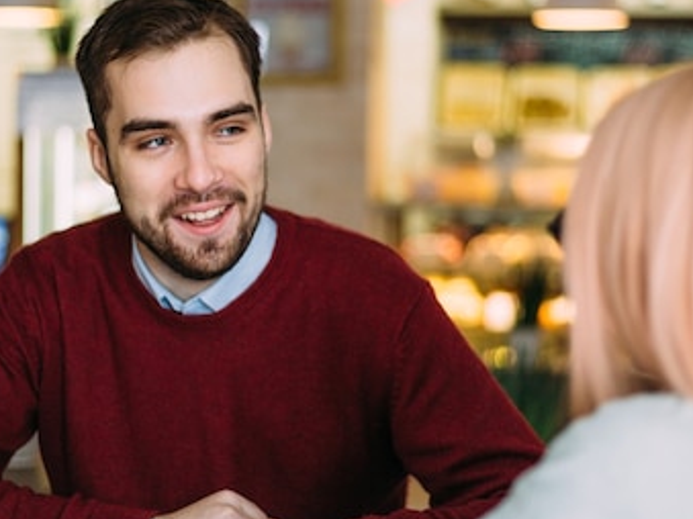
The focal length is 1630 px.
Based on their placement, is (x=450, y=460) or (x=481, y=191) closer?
(x=450, y=460)

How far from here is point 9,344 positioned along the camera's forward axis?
6.95 feet

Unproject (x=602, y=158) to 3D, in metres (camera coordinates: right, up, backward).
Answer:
(0.19, 0.08, -1.21)

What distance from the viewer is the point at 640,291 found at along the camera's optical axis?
119 centimetres

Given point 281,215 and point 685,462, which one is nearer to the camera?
point 685,462

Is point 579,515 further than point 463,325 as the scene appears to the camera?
No

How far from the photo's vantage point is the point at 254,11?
22.8 ft

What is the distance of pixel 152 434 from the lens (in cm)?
209

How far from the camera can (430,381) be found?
2.07 m

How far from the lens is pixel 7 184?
857cm

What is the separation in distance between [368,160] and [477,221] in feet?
5.12

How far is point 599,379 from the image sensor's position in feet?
4.10

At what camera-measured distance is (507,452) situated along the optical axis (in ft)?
6.58

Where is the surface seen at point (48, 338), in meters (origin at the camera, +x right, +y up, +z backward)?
(-0.39, -0.10, -2.13)

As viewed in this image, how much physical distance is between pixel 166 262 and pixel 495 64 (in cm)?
684

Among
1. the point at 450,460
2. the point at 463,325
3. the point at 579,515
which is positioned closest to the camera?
the point at 579,515

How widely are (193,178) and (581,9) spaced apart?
4556mm

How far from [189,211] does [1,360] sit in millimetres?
320

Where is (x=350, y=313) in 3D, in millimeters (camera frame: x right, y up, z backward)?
(5, -70, -2119)

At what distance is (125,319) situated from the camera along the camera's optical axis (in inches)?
83.2

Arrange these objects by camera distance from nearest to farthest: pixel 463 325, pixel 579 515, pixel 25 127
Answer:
1. pixel 579 515
2. pixel 25 127
3. pixel 463 325

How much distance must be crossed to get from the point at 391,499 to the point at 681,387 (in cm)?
113

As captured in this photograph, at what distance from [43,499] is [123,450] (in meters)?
0.22
